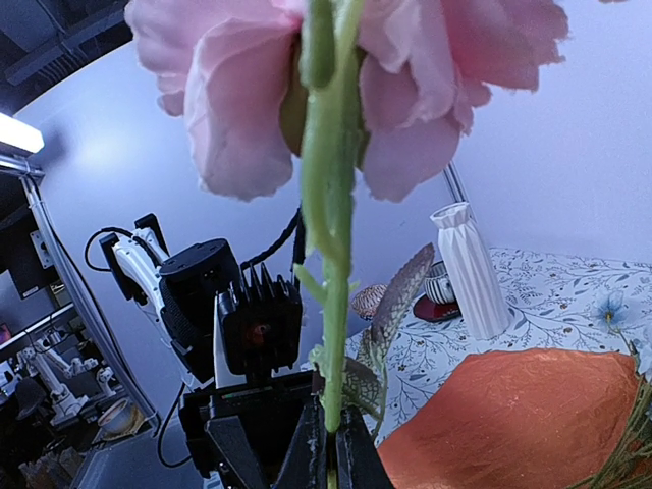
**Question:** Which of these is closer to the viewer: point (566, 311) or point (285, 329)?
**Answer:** point (285, 329)

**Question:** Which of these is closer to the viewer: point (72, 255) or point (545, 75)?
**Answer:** point (545, 75)

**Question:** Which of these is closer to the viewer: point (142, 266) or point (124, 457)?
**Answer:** point (142, 266)

